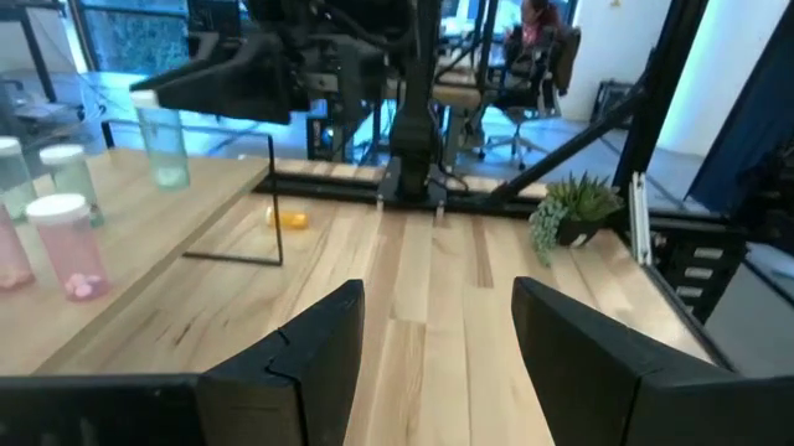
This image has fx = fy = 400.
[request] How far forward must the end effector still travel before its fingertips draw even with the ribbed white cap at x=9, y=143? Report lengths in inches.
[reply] Approx. 8.4 in.
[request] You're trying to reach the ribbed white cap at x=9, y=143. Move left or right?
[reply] For the ribbed white cap at x=9, y=143, it's left.
